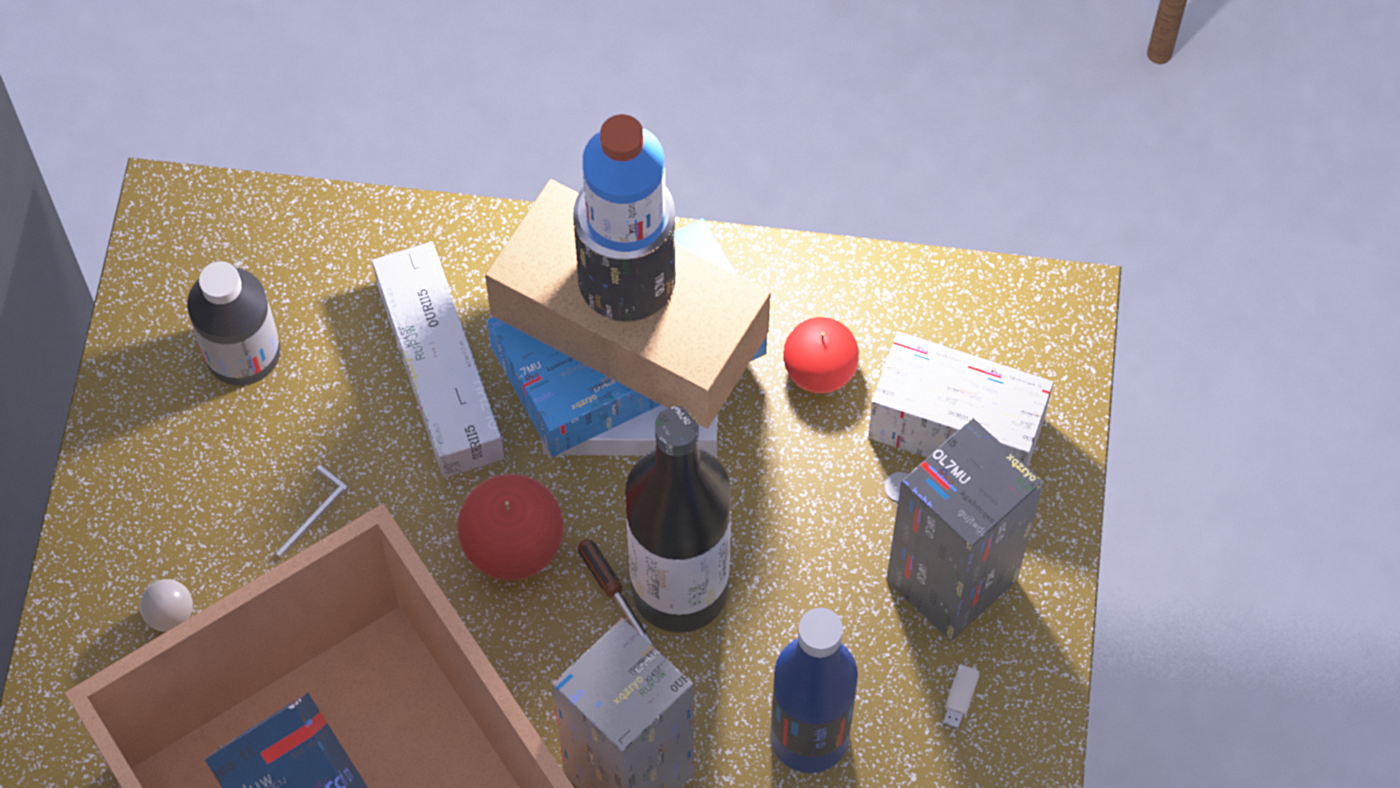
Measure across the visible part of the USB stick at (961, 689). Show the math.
Real size ≈ 4.7 cm
Edge pixels: (950, 726), (969, 668)
Size in the image = √((969 − 950)² + (726 − 668)²) = 61 px
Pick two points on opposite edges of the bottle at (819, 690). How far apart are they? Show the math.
Real size ≈ 5.9 cm
Edge pixels: (773, 687), (855, 693)
Size in the image = √((855 − 773)² + (693 − 687)²) = 82 px
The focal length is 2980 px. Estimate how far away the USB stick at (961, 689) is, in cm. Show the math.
Distance from the camera = focal length × real size / size in the image = 2980 × 4.7 / 61 = 229.6 cm
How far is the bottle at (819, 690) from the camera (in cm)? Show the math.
Distance from the camera = focal length × real size / size in the image = 2980 × 5.9 / 82 = 214.4 cm
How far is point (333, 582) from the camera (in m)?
2.181
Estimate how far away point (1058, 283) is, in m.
2.414
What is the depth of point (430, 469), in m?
2.345
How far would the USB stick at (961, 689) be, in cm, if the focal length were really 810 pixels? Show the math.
Distance from the camera = focal length × real size / size in the image = 810 × 4.7 / 61 = 62.4 cm
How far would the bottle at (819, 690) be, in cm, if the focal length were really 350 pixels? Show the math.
Distance from the camera = focal length × real size / size in the image = 350 × 5.9 / 82 = 25.2 cm
